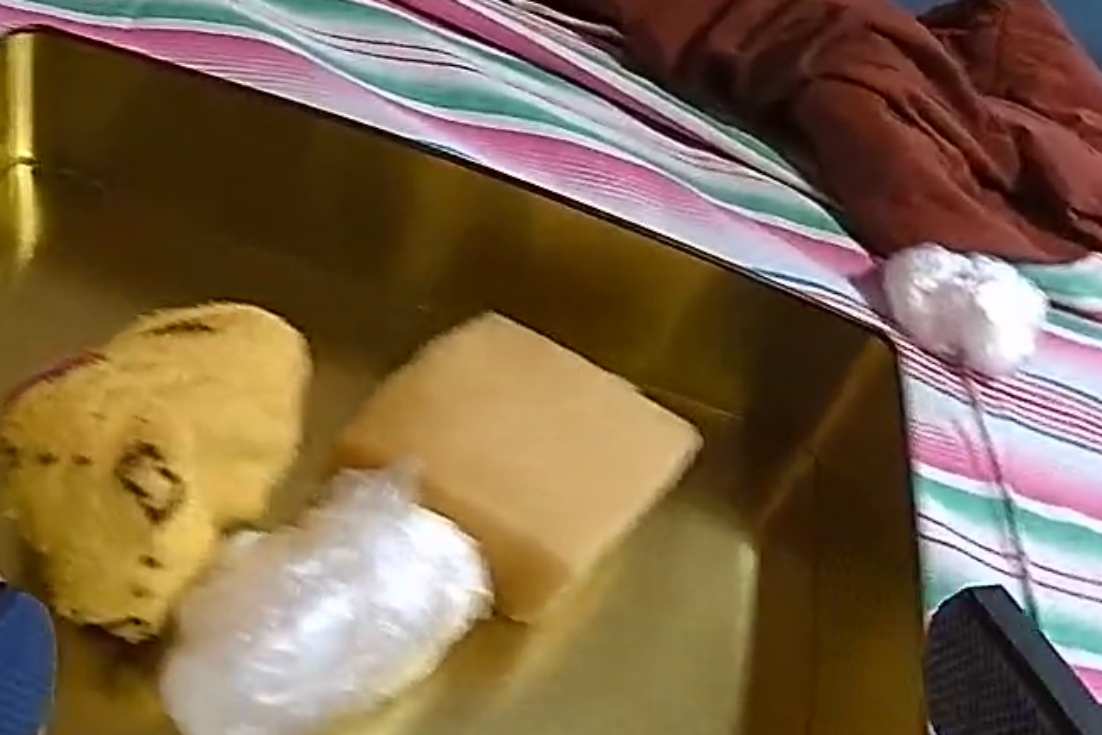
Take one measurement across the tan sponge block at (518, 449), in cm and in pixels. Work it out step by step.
Real size ≈ 6.5 cm
Endpoints: (415, 354), (620, 543)
Size in pixels = √((620 - 415)² + (543 - 354)²) = 279 px
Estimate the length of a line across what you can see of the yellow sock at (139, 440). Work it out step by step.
Real size ≈ 5.0 cm
Endpoints: (58, 366), (241, 532)
Size in pixels = √((241 - 58)² + (532 - 366)²) = 247 px
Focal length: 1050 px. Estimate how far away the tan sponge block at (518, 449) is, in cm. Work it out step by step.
Distance from the camera = focal length · real size / size in pixels = 1050 · 6.5 / 279 = 24.5 cm
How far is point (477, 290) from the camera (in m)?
0.298
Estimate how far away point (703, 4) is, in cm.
44.8
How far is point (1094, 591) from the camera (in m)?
0.300
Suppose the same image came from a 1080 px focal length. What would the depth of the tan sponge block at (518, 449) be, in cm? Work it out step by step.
Distance from the camera = focal length · real size / size in pixels = 1080 · 6.5 / 279 = 25.2 cm
